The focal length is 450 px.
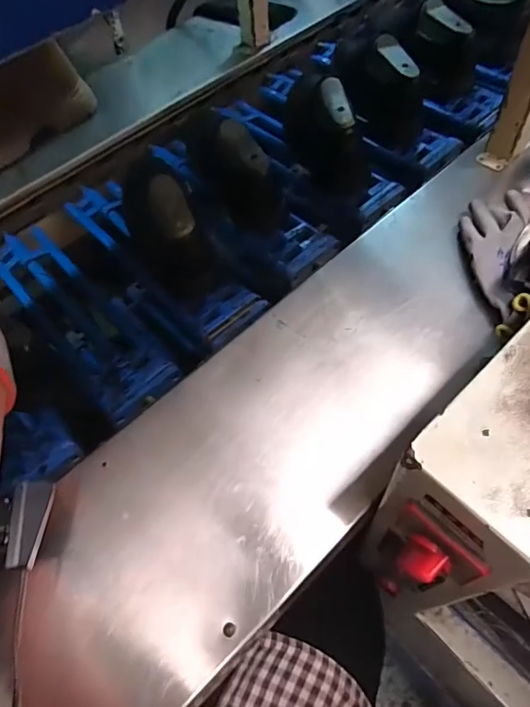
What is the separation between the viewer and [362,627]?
55.3 centimetres

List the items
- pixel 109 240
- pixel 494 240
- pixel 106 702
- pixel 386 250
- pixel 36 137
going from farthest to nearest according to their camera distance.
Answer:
pixel 36 137 > pixel 109 240 > pixel 386 250 > pixel 494 240 > pixel 106 702

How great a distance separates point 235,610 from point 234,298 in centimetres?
34.6

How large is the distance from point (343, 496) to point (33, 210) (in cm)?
63.8

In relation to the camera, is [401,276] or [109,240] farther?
[109,240]

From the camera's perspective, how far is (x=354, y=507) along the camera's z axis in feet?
1.351

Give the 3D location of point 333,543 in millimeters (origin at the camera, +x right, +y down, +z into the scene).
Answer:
(60, 166, 397)

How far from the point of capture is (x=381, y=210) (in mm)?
642

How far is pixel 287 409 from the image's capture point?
0.464 metres

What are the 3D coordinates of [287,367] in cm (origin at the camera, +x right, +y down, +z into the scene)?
(2.5, 1.5, 49.1)

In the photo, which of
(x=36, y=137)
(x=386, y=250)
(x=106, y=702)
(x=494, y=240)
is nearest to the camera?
(x=106, y=702)

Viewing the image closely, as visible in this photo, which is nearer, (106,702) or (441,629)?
(106,702)

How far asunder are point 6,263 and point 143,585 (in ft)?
1.648

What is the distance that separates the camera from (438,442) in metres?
0.273

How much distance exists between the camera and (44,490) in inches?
15.08

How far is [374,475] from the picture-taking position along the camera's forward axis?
41.7 cm

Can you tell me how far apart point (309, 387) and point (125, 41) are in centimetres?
113.8

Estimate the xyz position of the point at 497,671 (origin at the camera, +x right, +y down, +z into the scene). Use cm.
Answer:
(26.5, 36.1, 51.6)

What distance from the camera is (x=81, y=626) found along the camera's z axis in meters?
0.377

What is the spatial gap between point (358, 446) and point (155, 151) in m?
0.614

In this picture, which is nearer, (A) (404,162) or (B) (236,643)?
(B) (236,643)

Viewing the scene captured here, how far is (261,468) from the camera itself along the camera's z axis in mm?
435

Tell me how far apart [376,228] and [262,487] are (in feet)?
1.183
